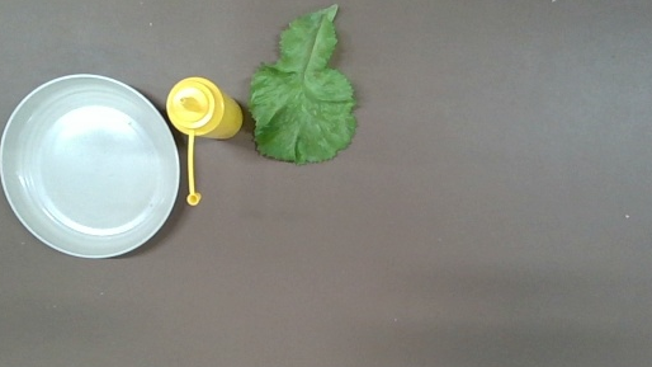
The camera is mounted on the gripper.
- The yellow mustard bottle doesn't move. Which way, right or left, does the leaf need to travel in the image to reach it?
- Left.
- If the gripper fingers can only open to 10 in, is the leaf narrow enough to fit between them?
- Yes.
